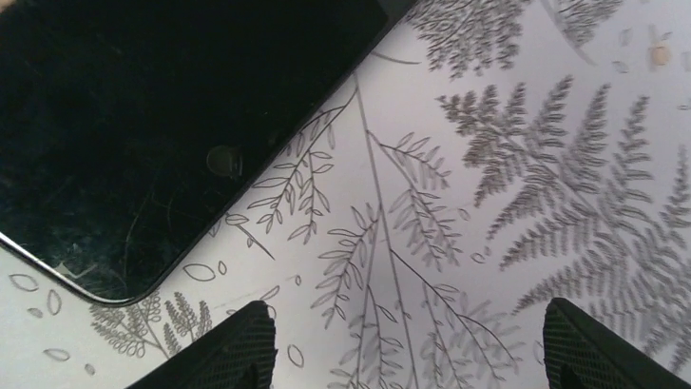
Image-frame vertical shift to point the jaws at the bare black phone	up
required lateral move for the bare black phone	left
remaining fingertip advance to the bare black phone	4cm
